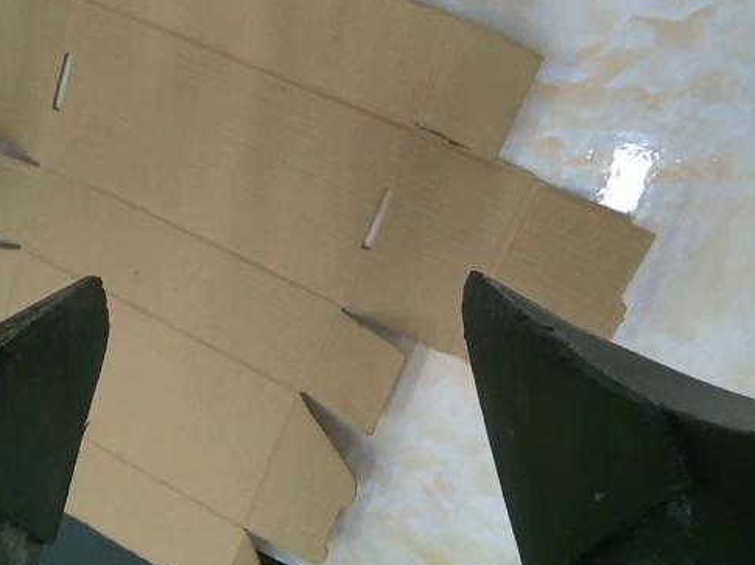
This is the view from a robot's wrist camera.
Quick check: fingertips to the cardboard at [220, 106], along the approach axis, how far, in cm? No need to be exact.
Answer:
14 centimetres from the fingertips.
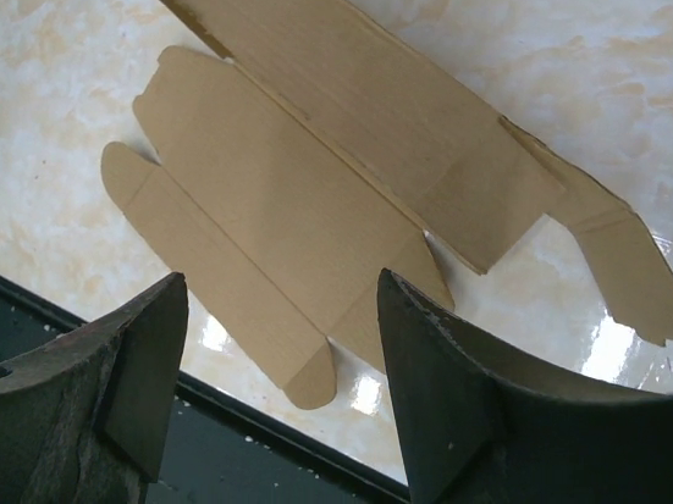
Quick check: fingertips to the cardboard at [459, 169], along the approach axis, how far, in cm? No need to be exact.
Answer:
5 centimetres from the fingertips.
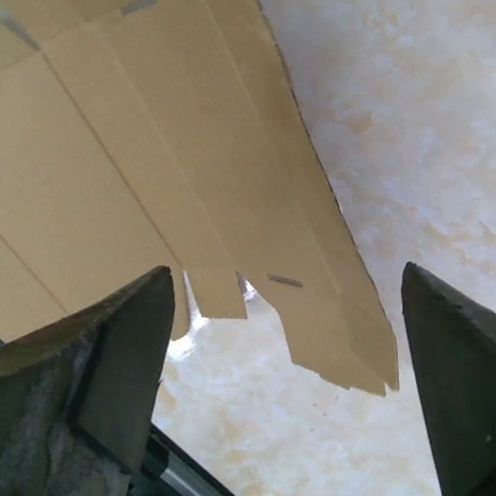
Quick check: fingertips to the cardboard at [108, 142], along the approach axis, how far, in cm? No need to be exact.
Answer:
16 centimetres from the fingertips.
